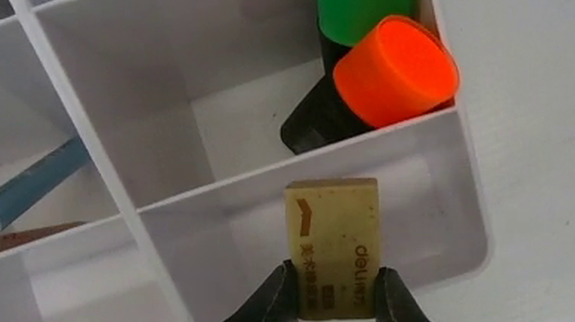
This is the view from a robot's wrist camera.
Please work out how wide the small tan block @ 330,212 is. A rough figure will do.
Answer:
2 centimeters
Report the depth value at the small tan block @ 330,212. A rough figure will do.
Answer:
15 centimeters
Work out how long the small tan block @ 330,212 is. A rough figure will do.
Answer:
4 centimeters
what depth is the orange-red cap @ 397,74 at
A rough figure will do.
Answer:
14 centimeters
